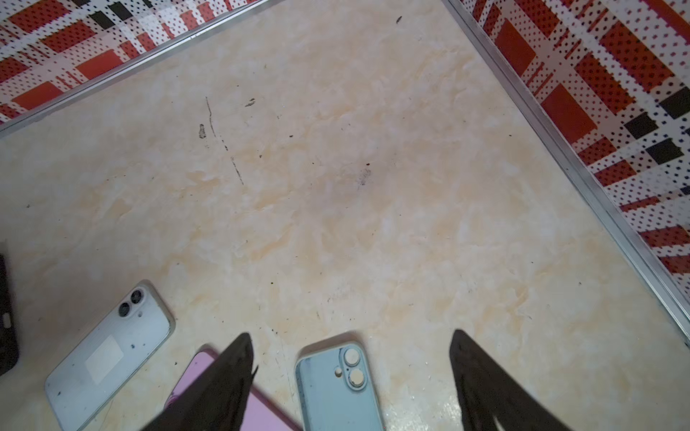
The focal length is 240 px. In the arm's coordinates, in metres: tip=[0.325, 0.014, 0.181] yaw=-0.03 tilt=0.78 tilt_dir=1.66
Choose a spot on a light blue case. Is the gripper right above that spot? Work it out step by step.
Light blue case: at (336, 388)
Spot straight below the gripper: (365, 312)
Gap right in the picture ≈ -0.030 m
Gap up in the picture ≈ -0.066 m
Picture right, in the arm's axes = (cos(yaw), sin(yaw)) = (cos(-0.03), sin(-0.03)) = (1.000, -0.030)
Picture up, in the arm's axes = (-sin(yaw), cos(yaw)) = (0.030, 1.000)
Move = gap right * picture right + gap up * picture up = -0.030 * (1.000, -0.030) + (-0.066) * (0.030, 1.000) = (-0.032, -0.065) m
Goal = tip + move = (0.325, 0.014) + (-0.032, -0.065) = (0.293, -0.051) m
Length of the move = sqrt((-0.032)^2 + (-0.065)^2) = 0.072 m
Lined up (within 0.02 m)? 0.072 >= 0.02, so no
